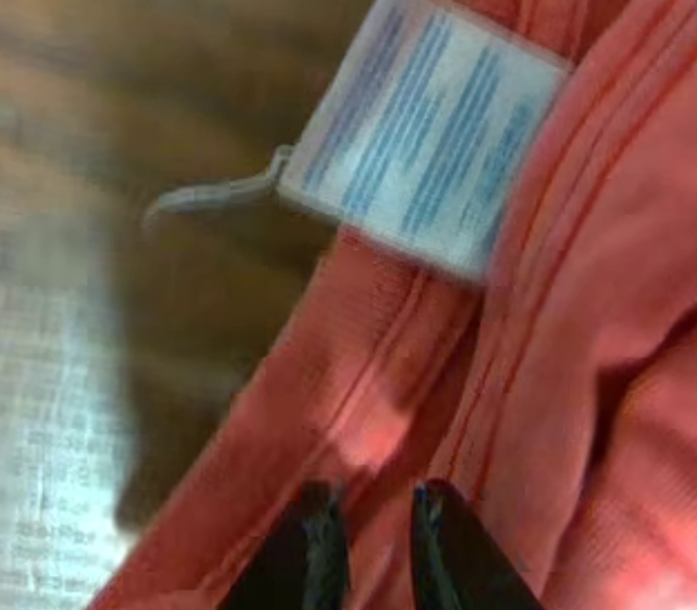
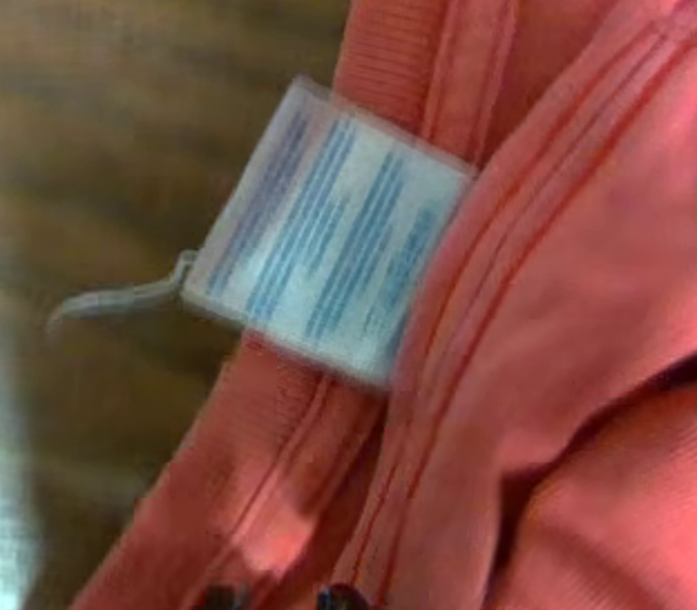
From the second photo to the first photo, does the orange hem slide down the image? No
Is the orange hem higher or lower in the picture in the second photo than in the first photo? Lower
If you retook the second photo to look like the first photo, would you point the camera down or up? Down
